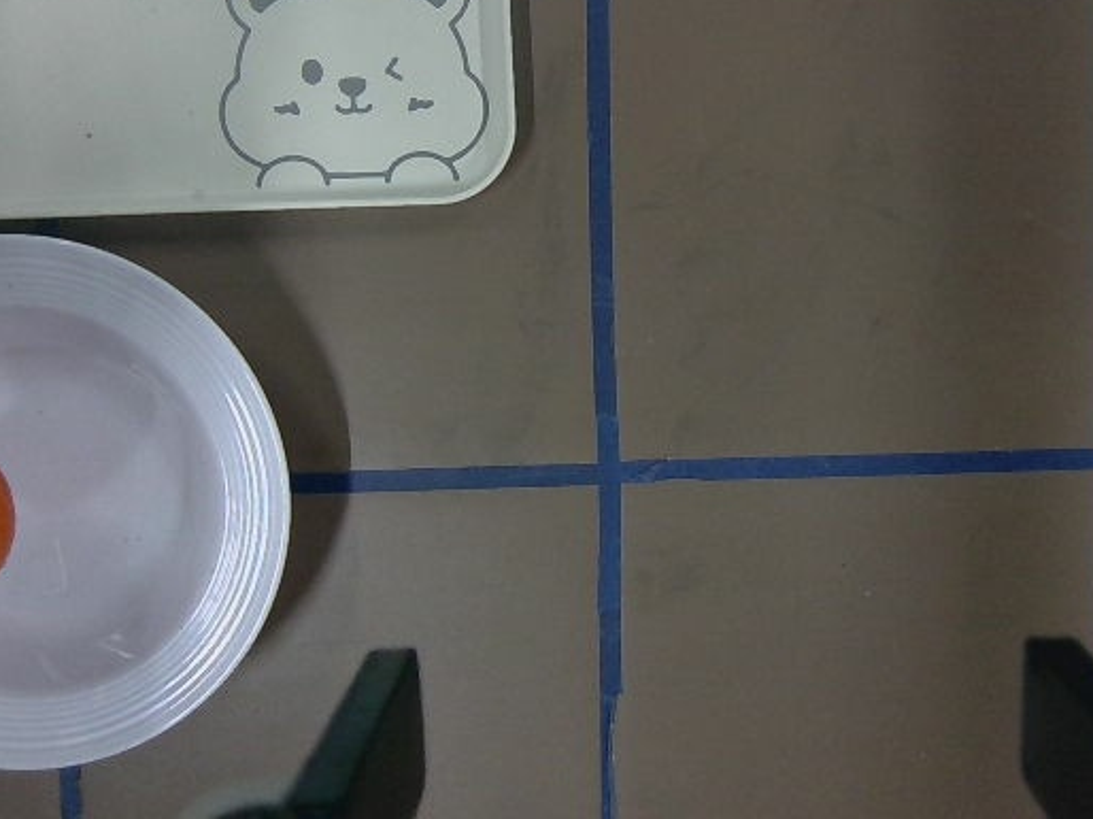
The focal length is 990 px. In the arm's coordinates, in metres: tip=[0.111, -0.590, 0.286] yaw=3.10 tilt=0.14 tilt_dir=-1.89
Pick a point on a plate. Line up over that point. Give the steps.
Plate: pixel (120, 413)
Going straight down, the gripper lands at: (648, 450)
Error right in the image: about -0.231 m
Error up in the image: about 0.022 m
Image right, in the arm's axes = (cos(yaw), sin(yaw)) = (cos(3.10), sin(3.10)) = (-0.999, 0.042)
Image up, in the arm's axes = (-sin(yaw), cos(yaw)) = (-0.042, -0.999)
Move = error right * image right + error up * image up = -0.231 * (-0.999, 0.042) + 0.022 * (-0.042, -0.999) = (0.230, -0.032) m
Goal = tip + move = (0.111, -0.590) + (0.230, -0.032) = (0.341, -0.622) m
Length of the move = sqrt(0.230^2 + (-0.032)^2) = 0.232 m
Lined up before the move (within 0.02 m)? 0.232 >= 0.02, so no
